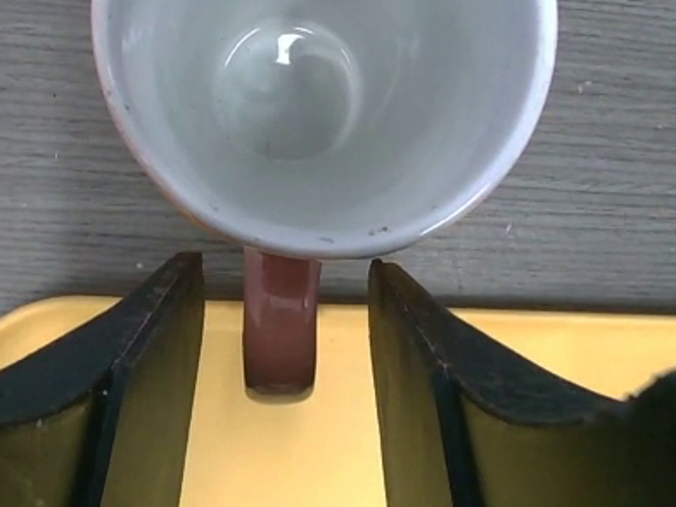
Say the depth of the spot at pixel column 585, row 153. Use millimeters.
roughly 203 millimeters
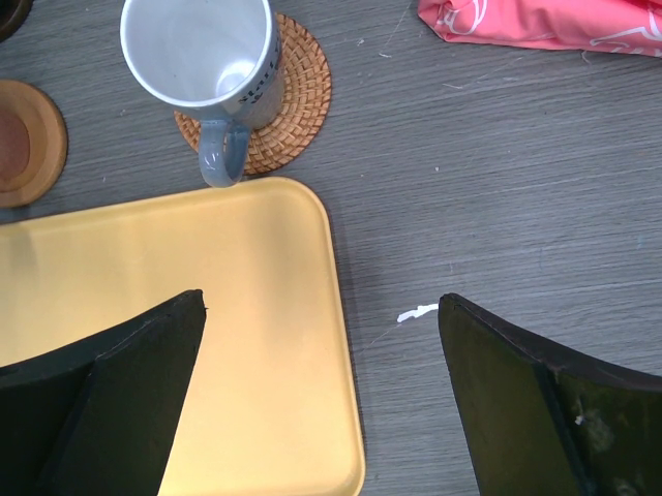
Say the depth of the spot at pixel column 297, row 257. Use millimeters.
roughly 267 millimeters
